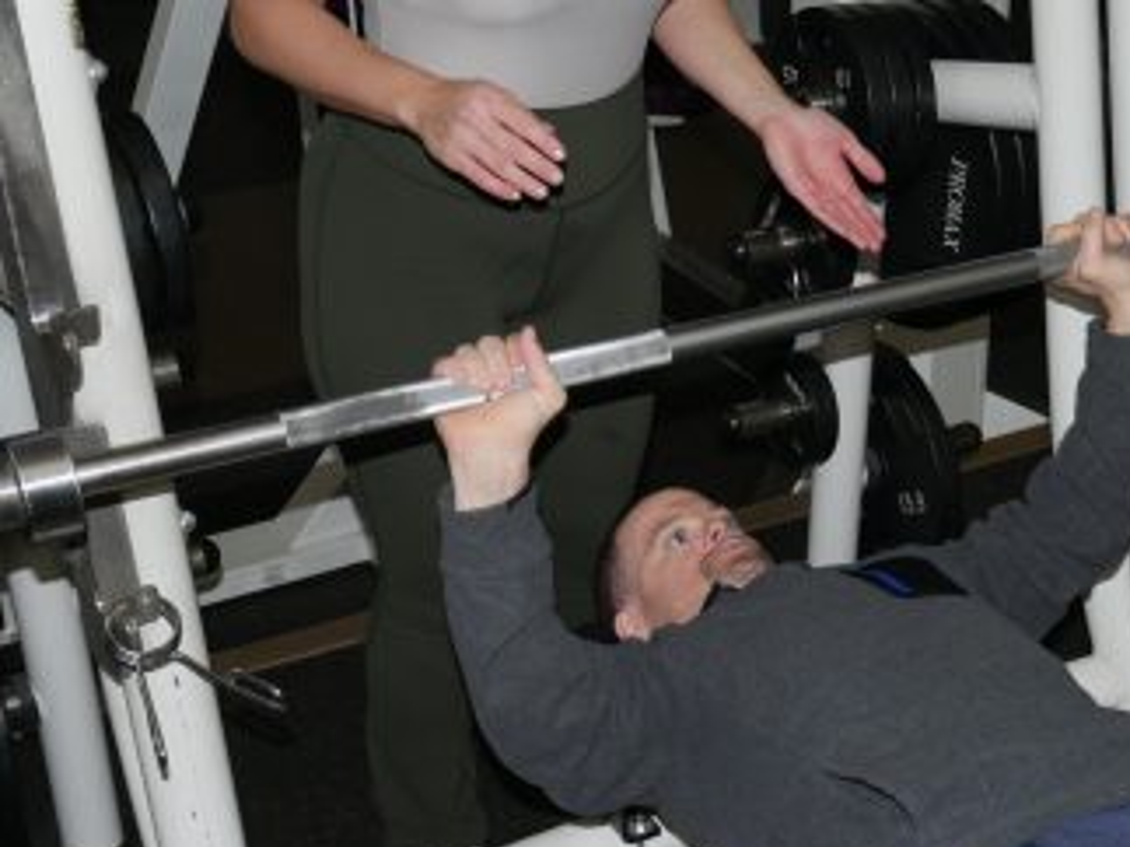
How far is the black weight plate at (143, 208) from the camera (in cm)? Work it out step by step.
Edges: (129, 111), (174, 332)
True size ≈ 20.3 cm
Size in pixels = √((174 - 129)² + (332 - 111)²) = 226 px
Focal length ≈ 1930 px
Depth = focal length × true size / size in pixels = 1930 × 20.3 / 226 = 173.4 cm
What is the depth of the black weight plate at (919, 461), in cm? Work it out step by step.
Edges: (889, 345), (877, 550)
True size ≈ 24.8 cm
Size in pixels = √((889 - 877)² + (550 - 345)²) = 205 px
Depth = focal length × true size / size in pixels = 1930 × 24.8 / 205 = 233.5 cm
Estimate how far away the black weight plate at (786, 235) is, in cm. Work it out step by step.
Edges: (759, 210), (848, 283)
True size ≈ 12.8 cm
Size in pixels = √((848 - 759)² + (283 - 210)²) = 115 px
Depth = focal length × true size / size in pixels = 1930 × 12.8 / 115 = 214.8 cm
